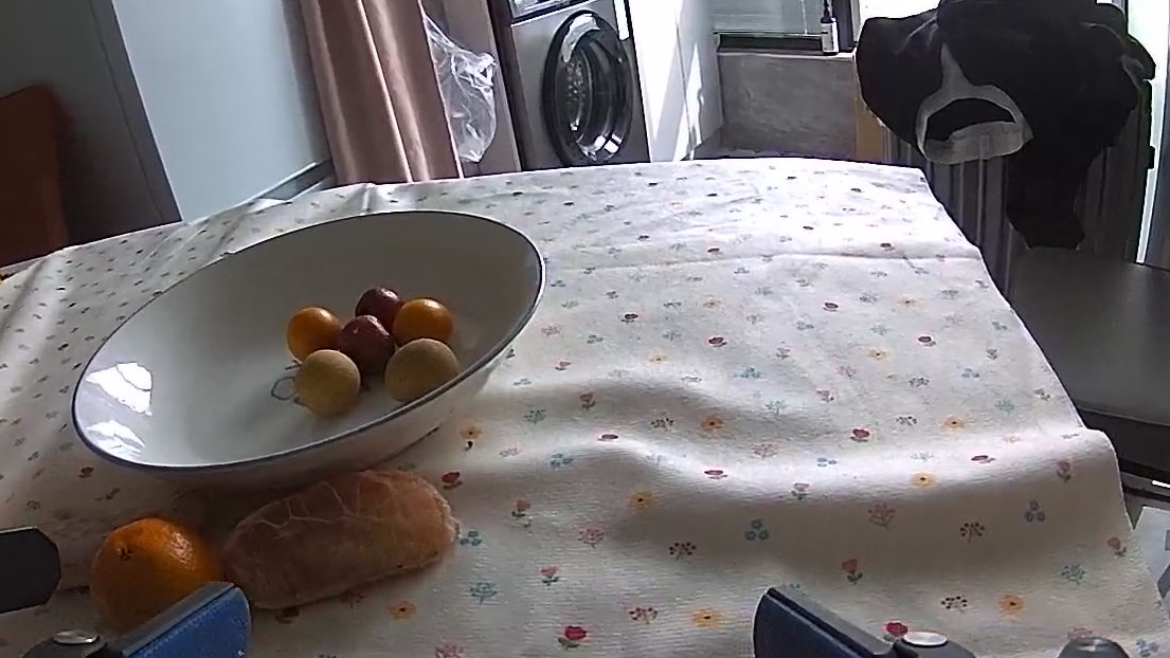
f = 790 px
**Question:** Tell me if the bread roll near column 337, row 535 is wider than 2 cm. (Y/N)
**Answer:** Y

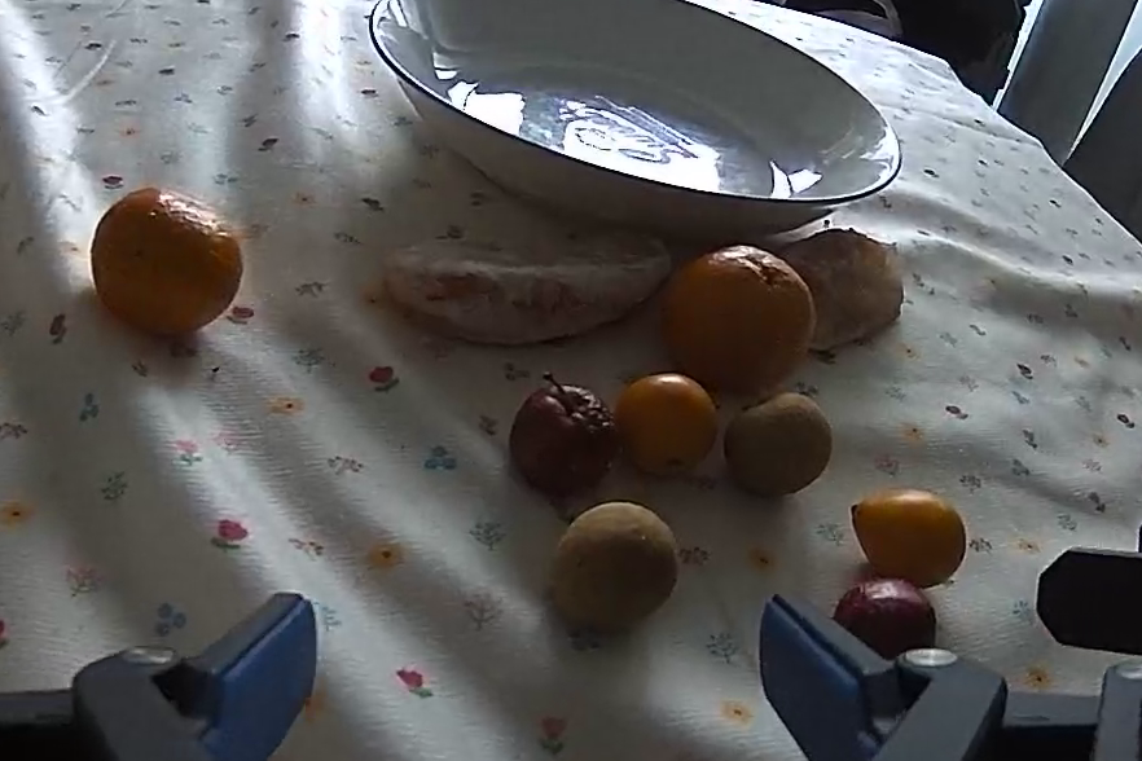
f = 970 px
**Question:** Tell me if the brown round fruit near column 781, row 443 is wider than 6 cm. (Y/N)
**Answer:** N

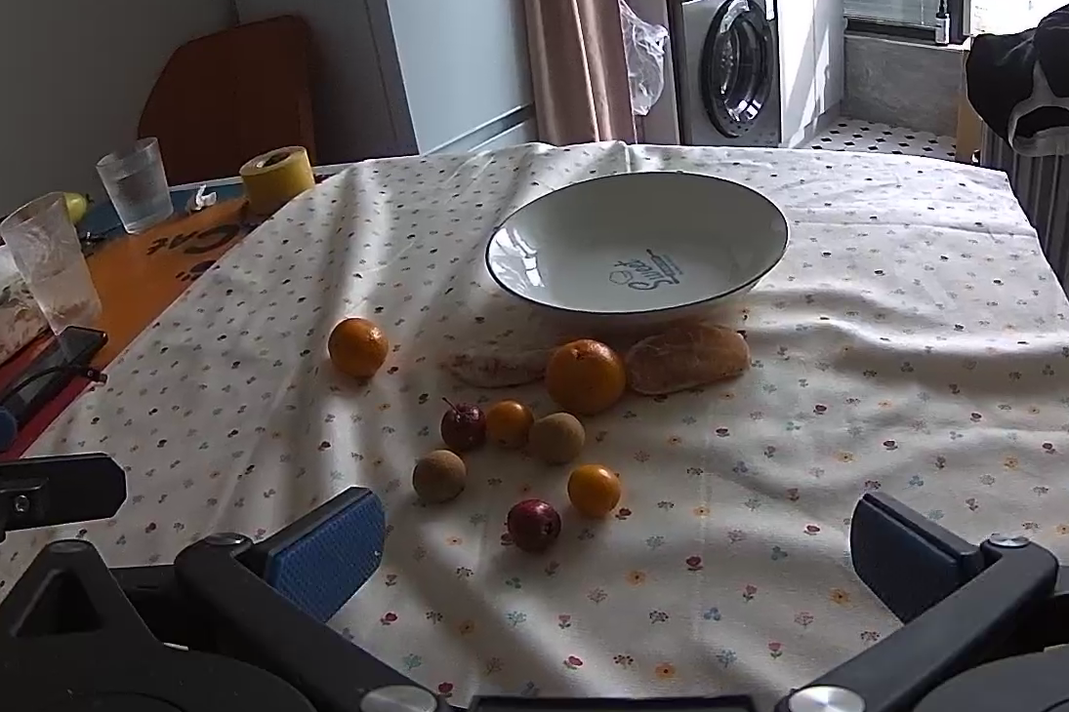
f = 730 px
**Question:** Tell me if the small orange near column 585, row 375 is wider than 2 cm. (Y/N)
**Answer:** Y

